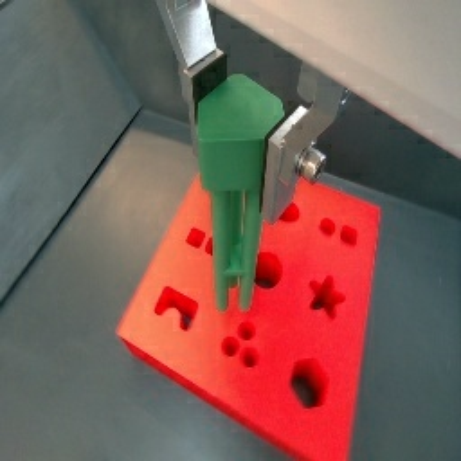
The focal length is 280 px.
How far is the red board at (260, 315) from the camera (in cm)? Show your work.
Physical size ≈ 23.7 cm
Edges: (134, 298), (365, 329)
Apparent size = √((365 - 134)² + (329 - 298)²) = 233 px
Depth = focal length × physical size / apparent size = 280 × 23.7 / 233 = 28.5 cm
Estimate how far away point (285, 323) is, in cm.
28.2
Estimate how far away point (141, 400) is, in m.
0.30
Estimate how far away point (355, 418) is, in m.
0.29
